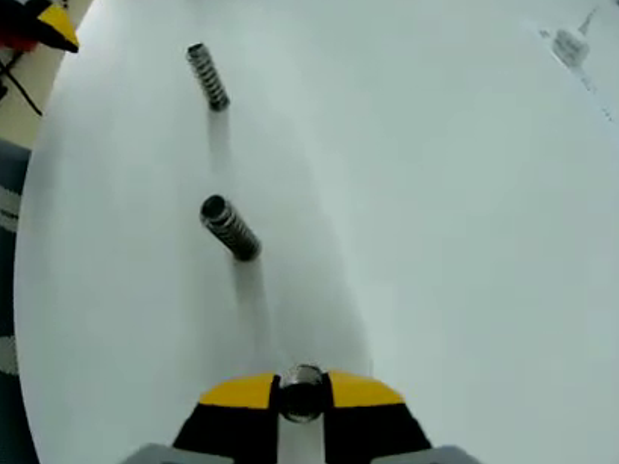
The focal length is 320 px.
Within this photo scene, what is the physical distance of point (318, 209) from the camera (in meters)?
0.19

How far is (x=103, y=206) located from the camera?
0.651 feet

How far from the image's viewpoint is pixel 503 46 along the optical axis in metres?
0.24

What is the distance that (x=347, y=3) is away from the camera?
0.870 ft

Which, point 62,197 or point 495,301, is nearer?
point 495,301

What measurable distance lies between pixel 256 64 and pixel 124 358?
0.24 meters

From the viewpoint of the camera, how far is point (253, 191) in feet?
0.64

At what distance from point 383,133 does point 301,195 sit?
0.07 m

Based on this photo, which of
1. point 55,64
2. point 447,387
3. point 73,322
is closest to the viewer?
point 447,387

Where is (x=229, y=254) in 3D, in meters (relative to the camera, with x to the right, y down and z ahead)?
(-0.047, 0.013, 0.181)

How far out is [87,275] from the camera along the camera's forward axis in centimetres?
18.1

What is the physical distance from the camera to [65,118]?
0.24m

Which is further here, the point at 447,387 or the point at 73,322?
the point at 73,322

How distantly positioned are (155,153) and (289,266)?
133mm

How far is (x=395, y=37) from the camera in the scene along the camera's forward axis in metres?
0.24

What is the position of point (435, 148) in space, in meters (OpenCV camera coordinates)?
(0.085, -0.056, 0.198)

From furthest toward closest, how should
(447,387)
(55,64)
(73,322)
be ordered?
(55,64)
(73,322)
(447,387)

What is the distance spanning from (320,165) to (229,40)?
16.9 cm

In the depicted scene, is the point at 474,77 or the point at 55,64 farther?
the point at 55,64

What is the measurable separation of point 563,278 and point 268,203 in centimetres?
20.3

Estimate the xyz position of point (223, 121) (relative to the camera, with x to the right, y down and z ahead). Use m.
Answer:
(-0.062, -0.080, 0.216)

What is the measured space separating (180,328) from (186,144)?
0.13m

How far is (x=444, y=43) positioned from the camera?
0.780 ft
